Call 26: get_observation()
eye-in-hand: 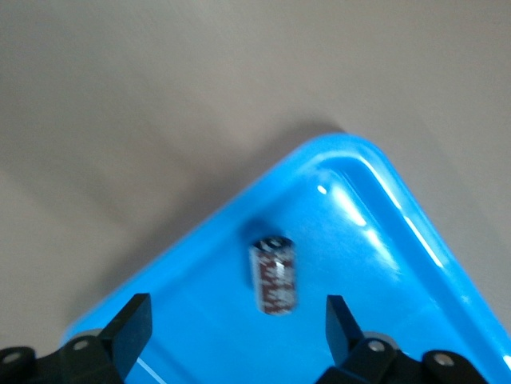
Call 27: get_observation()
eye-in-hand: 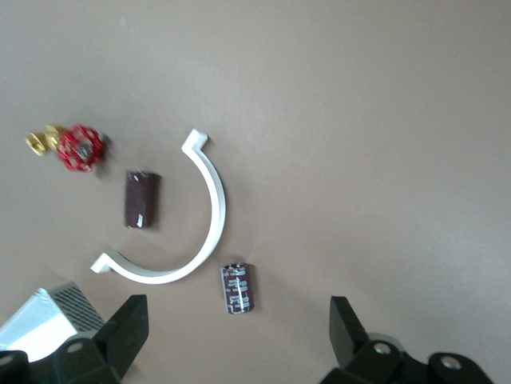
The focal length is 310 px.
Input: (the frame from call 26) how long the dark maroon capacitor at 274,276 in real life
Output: About 2.1 in.
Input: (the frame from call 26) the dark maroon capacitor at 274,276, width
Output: Around 1.1 in across.
